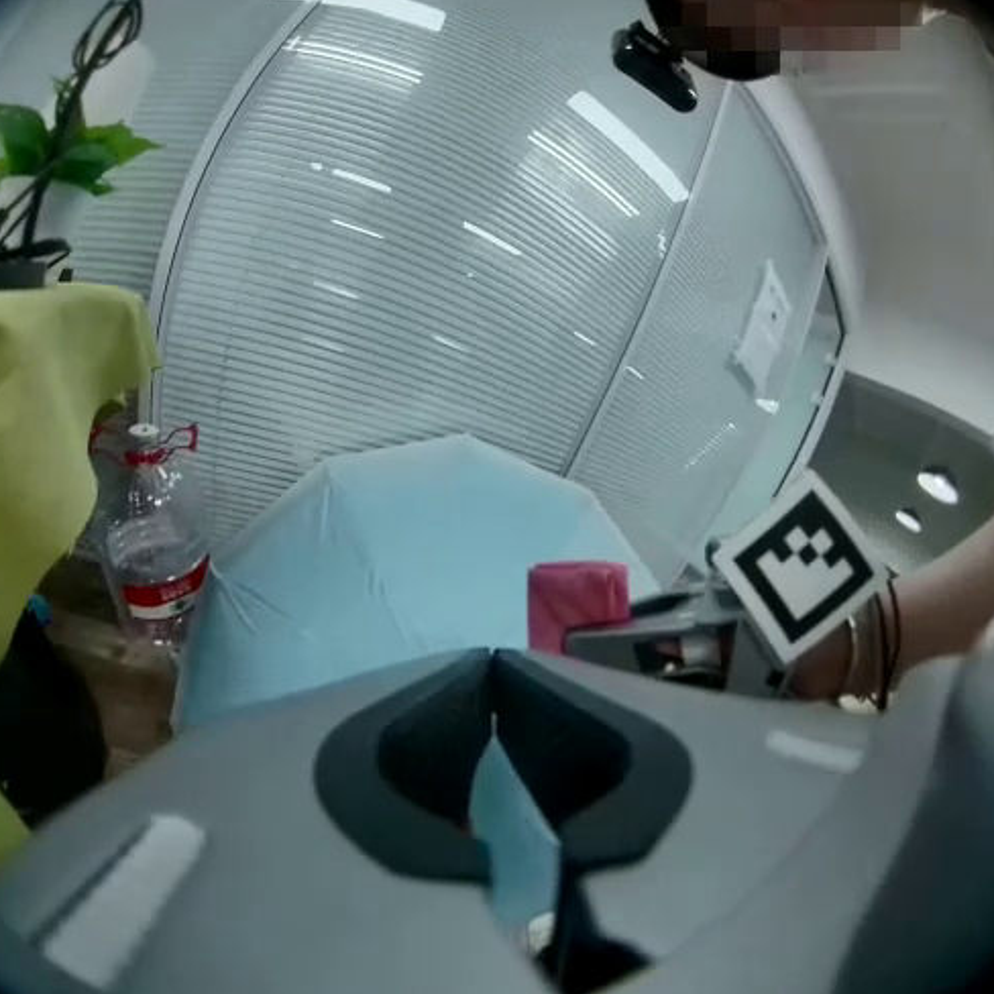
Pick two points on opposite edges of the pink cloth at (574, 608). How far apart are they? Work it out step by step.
Physical span ≈ 7.4 cm
Endpoints: (528, 608), (630, 608)
Span in the image = 630 - 528 = 102 px
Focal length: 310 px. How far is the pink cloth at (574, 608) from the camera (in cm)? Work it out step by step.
Distance = focal length · physical span / span in the image = 310 · 7.4 / 102 = 22.5 cm
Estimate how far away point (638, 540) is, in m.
1.310
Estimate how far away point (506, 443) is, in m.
0.843
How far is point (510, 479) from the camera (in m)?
0.537
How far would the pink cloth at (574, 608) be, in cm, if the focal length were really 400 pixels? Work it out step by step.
Distance = focal length · physical span / span in the image = 400 · 7.4 / 102 = 29.0 cm
